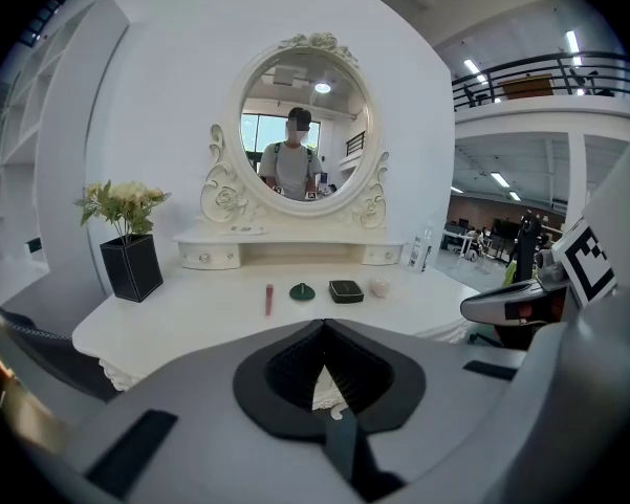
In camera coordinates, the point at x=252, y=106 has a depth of 38.7 centimeters.
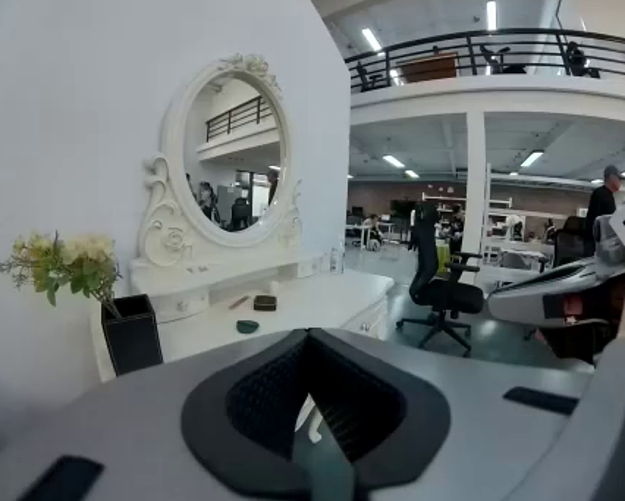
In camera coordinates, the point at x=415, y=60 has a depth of 239.2 centimeters.
